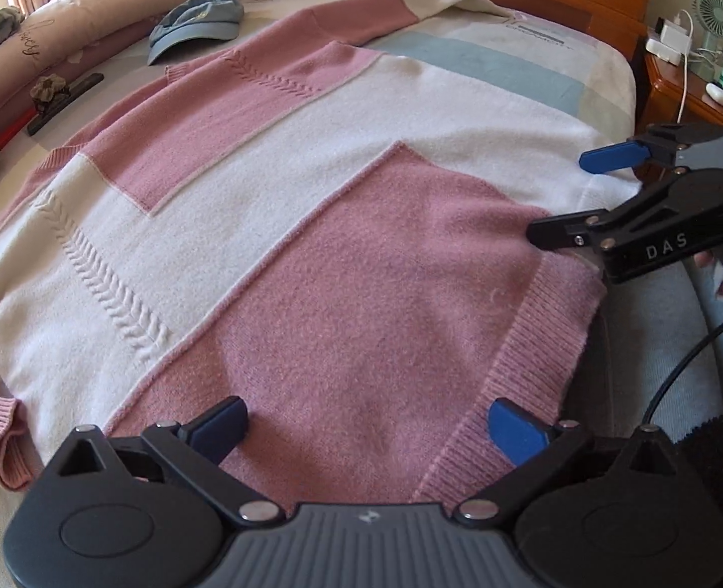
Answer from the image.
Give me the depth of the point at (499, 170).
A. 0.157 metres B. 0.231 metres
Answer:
B.
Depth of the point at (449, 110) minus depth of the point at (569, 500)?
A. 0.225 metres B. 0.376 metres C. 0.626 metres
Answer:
A.
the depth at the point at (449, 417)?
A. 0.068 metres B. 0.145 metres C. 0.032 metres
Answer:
B.
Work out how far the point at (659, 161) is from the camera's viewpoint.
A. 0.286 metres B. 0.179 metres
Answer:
B.
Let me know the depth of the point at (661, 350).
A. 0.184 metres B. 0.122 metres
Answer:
A.
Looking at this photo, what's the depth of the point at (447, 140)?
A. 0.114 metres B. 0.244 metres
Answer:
B.
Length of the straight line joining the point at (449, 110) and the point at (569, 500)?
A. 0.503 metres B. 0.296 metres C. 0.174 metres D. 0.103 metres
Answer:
B.
